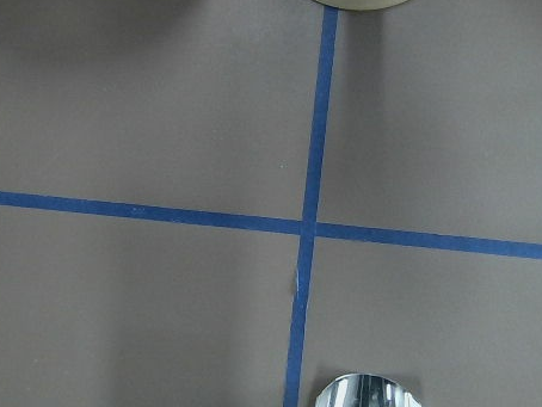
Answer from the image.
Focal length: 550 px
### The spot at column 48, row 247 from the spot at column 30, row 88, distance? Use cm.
Approximately 11.7 centimeters

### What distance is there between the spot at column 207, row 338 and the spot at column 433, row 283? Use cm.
Approximately 15.9 centimeters

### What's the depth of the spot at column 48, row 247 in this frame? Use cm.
Approximately 38.7 centimeters

